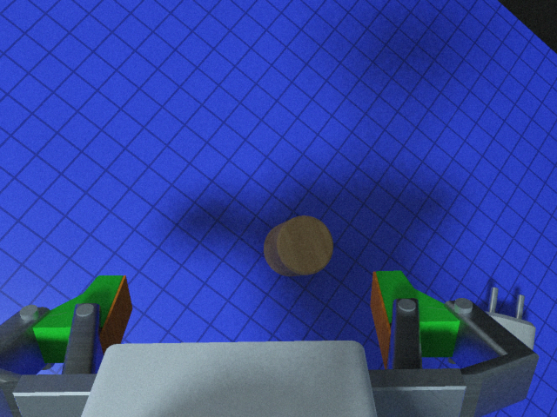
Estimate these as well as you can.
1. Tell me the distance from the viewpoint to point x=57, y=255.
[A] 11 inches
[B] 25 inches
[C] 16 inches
[A] 11 inches
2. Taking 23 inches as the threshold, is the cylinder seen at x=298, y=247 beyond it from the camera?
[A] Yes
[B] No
[B] No
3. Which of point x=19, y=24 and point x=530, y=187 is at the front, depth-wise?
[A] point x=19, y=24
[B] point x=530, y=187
[A] point x=19, y=24
